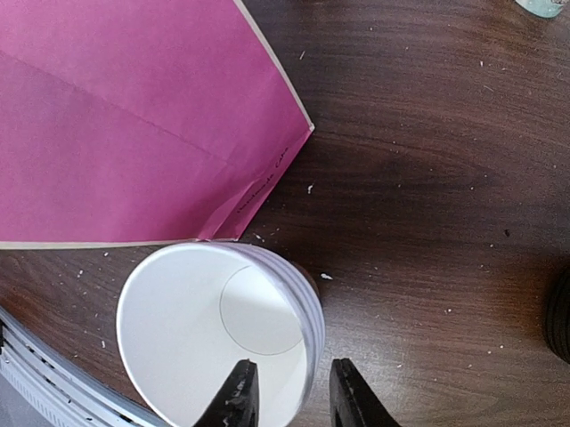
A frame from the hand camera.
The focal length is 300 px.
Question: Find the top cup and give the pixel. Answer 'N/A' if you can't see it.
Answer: (200, 342)

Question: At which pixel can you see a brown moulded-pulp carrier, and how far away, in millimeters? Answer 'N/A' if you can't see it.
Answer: N/A

